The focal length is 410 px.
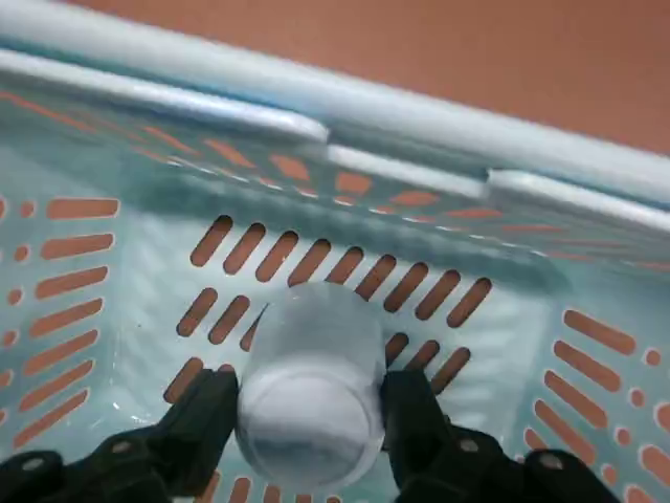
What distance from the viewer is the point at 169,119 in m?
0.074

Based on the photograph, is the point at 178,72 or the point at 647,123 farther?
the point at 647,123

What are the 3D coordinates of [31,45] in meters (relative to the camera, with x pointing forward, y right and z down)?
(0.066, -0.050, -0.034)

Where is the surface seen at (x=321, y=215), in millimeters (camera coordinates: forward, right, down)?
(217, -9, -22)

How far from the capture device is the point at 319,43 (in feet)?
0.681

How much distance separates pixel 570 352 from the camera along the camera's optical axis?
201 mm

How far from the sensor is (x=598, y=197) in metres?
0.070

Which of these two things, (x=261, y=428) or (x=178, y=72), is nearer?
(x=178, y=72)

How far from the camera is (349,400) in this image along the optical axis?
0.420ft

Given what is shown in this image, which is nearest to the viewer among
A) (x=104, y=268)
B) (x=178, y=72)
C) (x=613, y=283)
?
(x=178, y=72)

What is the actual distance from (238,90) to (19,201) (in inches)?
4.87

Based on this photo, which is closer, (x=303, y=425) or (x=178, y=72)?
(x=178, y=72)

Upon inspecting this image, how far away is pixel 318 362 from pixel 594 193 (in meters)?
0.089

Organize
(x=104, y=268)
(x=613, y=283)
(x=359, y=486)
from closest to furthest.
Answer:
1. (x=613, y=283)
2. (x=104, y=268)
3. (x=359, y=486)

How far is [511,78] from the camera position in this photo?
0.210m

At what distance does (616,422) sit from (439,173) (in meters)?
0.150

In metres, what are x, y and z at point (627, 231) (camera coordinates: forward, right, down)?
(0.079, 0.057, -0.005)

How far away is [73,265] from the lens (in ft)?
0.600

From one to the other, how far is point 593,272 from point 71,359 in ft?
0.838

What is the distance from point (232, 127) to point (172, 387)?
0.661ft

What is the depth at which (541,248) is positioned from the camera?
0.635 ft

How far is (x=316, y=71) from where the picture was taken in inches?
2.60

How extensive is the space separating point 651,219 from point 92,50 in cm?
9.8
